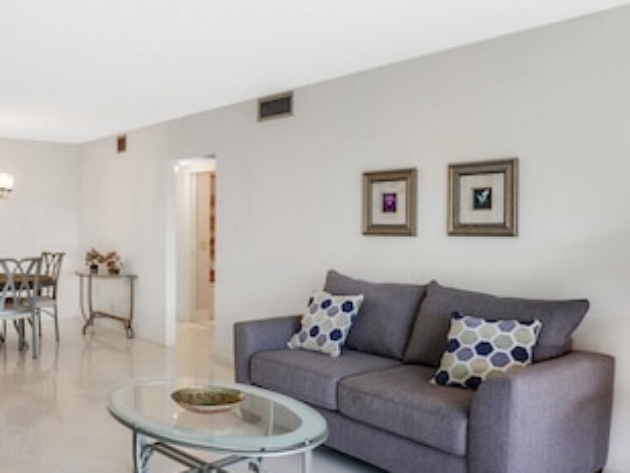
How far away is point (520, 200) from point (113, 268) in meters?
4.89

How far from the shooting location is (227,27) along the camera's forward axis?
3283 mm

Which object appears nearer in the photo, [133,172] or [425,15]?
[425,15]

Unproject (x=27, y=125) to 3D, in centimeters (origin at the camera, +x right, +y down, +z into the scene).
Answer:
(-309, -119, 621)

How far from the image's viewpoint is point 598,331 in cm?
331

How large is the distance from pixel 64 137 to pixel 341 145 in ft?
14.1

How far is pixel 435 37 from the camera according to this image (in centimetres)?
363

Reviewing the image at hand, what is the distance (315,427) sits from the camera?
2469 mm

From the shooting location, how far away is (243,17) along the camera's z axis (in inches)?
124

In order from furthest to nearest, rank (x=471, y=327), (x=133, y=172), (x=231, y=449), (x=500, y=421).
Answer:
1. (x=133, y=172)
2. (x=471, y=327)
3. (x=500, y=421)
4. (x=231, y=449)

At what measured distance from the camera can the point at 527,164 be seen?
11.7 feet

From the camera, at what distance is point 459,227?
3.81 m

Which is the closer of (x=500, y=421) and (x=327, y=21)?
(x=500, y=421)

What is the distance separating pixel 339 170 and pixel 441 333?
4.89 feet

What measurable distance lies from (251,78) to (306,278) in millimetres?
1544

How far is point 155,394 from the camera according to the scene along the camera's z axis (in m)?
2.86

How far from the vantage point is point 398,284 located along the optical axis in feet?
13.1

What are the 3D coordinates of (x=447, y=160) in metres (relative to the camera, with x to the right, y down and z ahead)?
(0.78, -0.47, 3.89)

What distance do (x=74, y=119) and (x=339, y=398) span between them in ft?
13.8

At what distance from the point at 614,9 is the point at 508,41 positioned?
53cm

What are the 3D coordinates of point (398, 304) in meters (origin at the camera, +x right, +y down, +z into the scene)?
(0.48, 0.41, 3.79)

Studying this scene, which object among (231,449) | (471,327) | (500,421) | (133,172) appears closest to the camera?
(231,449)
